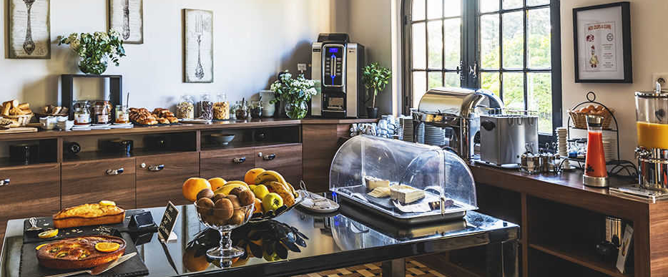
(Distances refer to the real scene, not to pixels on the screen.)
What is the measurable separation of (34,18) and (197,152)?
1.48 m

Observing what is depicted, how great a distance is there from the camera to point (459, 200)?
210 cm

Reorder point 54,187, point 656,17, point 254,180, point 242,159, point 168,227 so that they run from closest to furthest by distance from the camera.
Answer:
1. point 168,227
2. point 254,180
3. point 656,17
4. point 54,187
5. point 242,159

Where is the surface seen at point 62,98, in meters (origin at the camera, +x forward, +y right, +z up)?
(4.22, -2.00, 0.29)

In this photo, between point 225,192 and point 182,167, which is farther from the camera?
point 182,167

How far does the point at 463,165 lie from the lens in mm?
2140

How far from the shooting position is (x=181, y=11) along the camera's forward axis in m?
4.67

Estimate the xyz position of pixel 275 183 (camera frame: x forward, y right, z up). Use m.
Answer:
(2.00, -0.20, -0.16)

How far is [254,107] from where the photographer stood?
16.3 feet

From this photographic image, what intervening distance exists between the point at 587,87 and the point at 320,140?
212cm

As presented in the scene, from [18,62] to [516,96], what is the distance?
3.47m

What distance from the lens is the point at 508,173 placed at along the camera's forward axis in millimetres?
3195

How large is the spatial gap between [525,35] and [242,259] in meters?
2.83

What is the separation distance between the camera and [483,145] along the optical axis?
11.2 feet

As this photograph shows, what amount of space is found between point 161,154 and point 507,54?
2.52 m

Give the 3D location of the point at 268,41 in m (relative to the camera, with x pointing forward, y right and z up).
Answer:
(5.09, -0.58, 0.86)

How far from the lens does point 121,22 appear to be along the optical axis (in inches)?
173

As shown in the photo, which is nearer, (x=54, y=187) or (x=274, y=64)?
(x=54, y=187)

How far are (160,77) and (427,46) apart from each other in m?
2.17

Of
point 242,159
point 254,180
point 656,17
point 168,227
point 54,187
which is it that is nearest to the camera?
point 168,227

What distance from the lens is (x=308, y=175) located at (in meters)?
4.70

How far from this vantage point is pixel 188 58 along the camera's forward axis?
15.4ft

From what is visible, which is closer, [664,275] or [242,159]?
[664,275]
